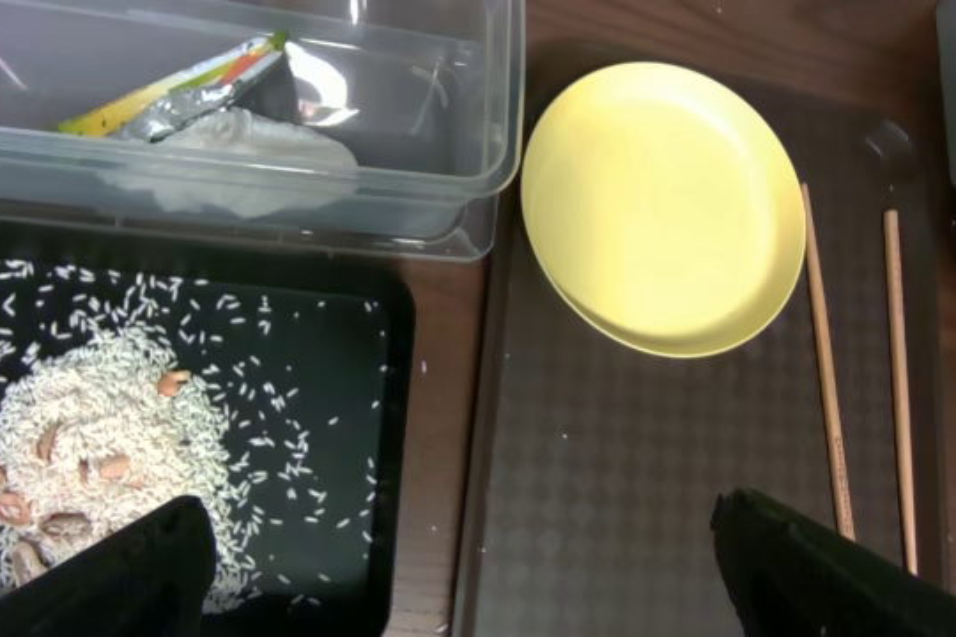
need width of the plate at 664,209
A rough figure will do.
It's about 19 centimeters across.
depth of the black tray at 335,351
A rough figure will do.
It's about 31 centimeters away.
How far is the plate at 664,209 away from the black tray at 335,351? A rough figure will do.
Just about 22 centimeters.
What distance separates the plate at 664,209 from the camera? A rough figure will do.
Looks like 36 centimeters.
